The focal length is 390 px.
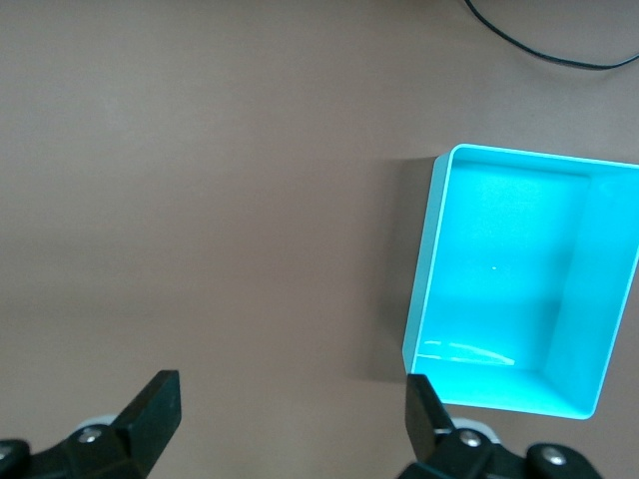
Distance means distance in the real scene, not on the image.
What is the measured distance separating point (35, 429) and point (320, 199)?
597 mm

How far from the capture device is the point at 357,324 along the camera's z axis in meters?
0.580

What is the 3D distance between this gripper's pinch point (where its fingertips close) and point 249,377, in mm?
473

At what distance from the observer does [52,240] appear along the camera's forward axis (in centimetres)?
56.5

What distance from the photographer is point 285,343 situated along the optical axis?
0.588 m

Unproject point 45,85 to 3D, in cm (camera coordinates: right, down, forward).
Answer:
(-37.9, -21.4, 52.4)

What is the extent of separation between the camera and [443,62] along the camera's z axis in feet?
1.672

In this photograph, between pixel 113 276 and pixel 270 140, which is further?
pixel 113 276

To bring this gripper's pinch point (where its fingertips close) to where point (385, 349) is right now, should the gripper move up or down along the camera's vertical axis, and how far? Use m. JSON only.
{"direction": "down", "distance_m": 0.105}

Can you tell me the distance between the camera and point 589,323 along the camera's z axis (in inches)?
20.07

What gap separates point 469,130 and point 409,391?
1.540 ft

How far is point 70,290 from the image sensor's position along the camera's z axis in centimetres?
57.9

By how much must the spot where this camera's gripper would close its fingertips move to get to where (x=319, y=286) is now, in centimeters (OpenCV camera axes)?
(0.7, 0.8, 40.6)

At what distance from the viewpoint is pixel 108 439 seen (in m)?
0.105

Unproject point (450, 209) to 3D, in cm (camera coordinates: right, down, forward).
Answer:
(18.2, -4.5, 54.4)

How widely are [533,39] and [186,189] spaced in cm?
51.0

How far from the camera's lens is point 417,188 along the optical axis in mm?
541

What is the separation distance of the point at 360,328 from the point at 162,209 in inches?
13.37

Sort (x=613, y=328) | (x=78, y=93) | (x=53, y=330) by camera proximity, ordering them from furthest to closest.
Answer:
(x=53, y=330) → (x=78, y=93) → (x=613, y=328)

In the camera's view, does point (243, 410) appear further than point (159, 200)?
Yes

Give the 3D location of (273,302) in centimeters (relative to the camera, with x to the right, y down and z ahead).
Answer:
(-7.3, 9.2, 57.6)

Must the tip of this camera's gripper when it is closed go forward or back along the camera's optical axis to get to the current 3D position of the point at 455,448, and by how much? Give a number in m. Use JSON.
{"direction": "back", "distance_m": 0.063}

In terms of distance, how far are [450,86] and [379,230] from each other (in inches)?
8.47

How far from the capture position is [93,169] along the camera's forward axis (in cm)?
54.4

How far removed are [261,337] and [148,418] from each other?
18.70 inches

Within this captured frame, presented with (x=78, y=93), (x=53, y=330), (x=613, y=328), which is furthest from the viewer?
(x=53, y=330)

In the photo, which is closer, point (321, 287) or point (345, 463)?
point (321, 287)
